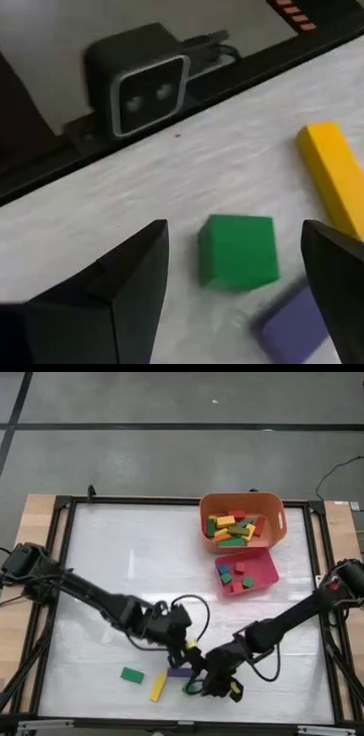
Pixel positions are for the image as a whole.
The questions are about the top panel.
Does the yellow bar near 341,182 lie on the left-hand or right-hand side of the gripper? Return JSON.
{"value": "right"}
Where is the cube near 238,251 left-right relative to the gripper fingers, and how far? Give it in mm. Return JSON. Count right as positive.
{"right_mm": 5}
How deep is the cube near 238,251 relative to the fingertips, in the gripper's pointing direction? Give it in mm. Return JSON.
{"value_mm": 30}
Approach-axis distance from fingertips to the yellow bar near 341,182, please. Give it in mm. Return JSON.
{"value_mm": 84}
